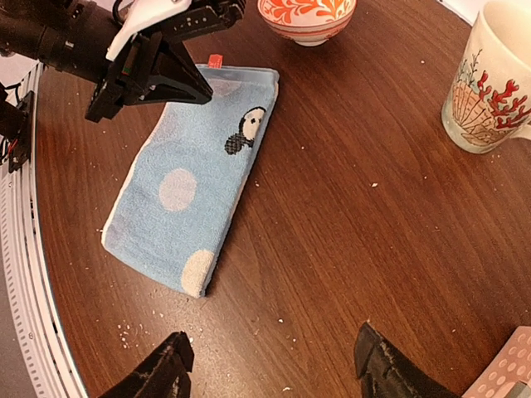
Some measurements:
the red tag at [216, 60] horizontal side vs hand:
Left.
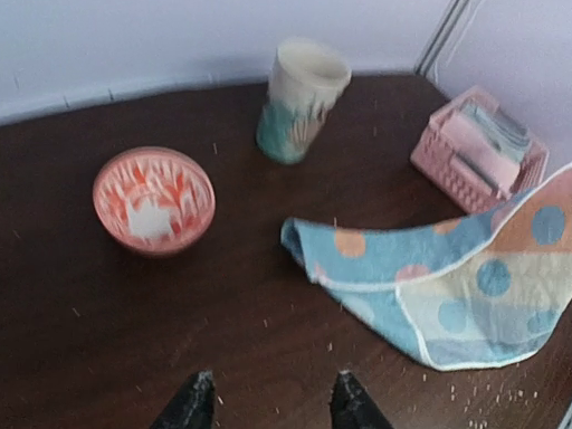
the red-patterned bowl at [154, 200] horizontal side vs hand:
Left.
